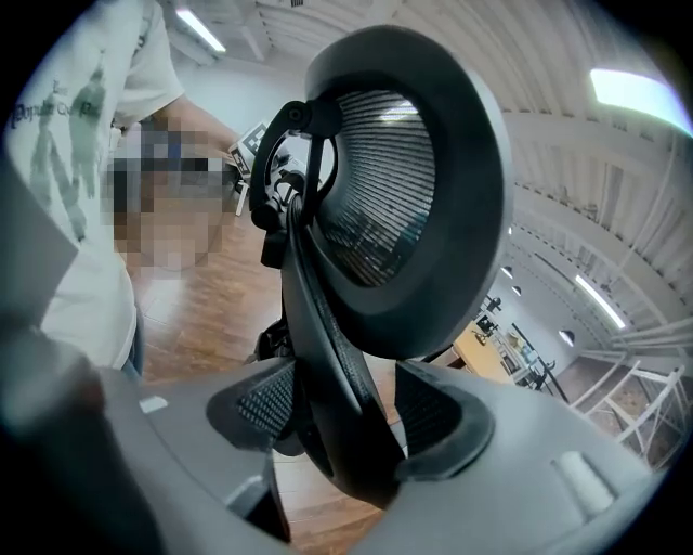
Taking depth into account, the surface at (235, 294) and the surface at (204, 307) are 0.9 ft apart.
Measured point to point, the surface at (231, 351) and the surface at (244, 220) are 6.5 ft apart.
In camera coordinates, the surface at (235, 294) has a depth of 4.0 ft.
